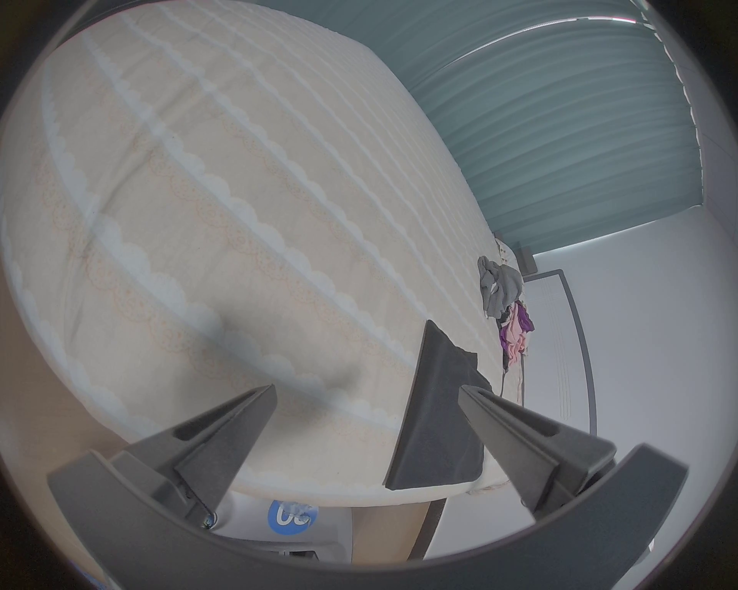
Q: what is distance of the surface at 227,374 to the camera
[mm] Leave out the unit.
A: 101
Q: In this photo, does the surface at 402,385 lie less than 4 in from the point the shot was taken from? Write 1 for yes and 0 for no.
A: 0
